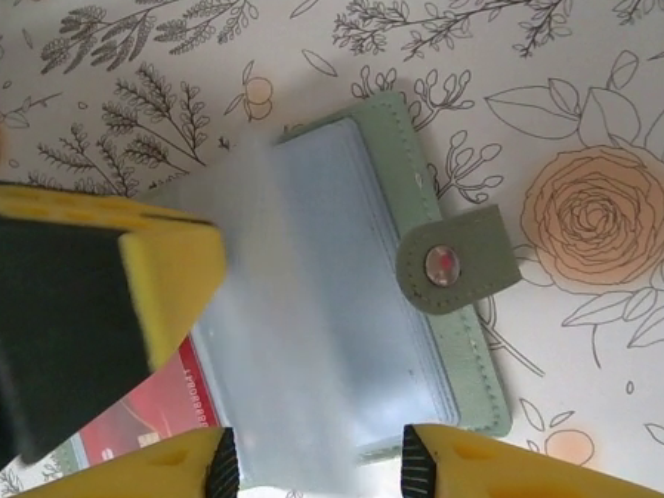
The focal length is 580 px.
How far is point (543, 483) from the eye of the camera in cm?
7.2

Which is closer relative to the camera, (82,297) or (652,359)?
(82,297)

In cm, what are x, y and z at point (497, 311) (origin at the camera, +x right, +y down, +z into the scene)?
(4.8, 1.8, 16.8)

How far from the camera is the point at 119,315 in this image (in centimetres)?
13.1

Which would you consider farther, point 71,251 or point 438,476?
point 71,251

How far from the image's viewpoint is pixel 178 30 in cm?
19.1

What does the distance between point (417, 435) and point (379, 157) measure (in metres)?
0.104

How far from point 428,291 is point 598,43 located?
85mm

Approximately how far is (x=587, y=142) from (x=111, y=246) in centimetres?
12.7

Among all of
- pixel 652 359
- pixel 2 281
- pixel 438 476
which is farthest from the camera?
pixel 652 359

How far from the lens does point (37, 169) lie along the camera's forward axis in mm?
210

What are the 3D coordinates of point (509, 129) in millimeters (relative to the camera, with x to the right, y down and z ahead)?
(50, -34, 164)

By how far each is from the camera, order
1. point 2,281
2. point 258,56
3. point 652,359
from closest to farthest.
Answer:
point 2,281 < point 652,359 < point 258,56

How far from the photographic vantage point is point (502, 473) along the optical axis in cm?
7.3

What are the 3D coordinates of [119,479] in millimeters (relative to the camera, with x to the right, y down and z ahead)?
(-27, 29, 71)

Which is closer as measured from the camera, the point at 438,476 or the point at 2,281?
the point at 438,476

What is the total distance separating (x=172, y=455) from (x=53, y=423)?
0.210 ft

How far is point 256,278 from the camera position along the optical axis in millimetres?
186

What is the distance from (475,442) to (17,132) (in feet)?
0.666

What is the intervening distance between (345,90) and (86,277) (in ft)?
0.311

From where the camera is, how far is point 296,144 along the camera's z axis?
0.596 feet

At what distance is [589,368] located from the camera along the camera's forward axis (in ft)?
0.533

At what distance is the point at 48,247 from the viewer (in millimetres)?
119
